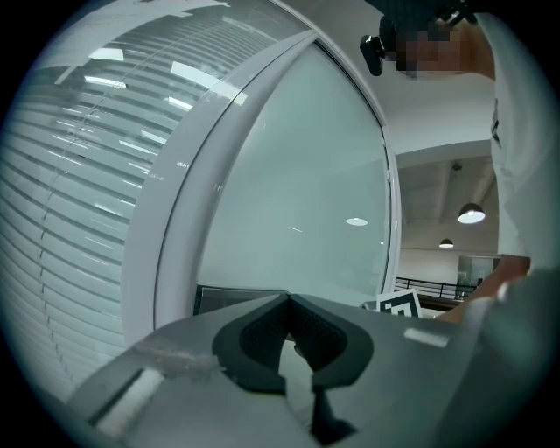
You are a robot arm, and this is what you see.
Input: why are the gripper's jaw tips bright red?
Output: They aren't red, the jaw tips are black.
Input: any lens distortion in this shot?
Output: Yes, strong fisheye distortion
Input: If I'm looking through this camera, how far away is pixel x=214, y=178 in m? Digits only.
Output: 0.11
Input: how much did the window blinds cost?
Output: Can't tell the price of the blinds from a photo.
Input: Which one is more in the foreground, pixel x=324, y=145 or the door @ x=297, y=193?
Output: door @ x=297, y=193
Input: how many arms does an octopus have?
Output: Eight
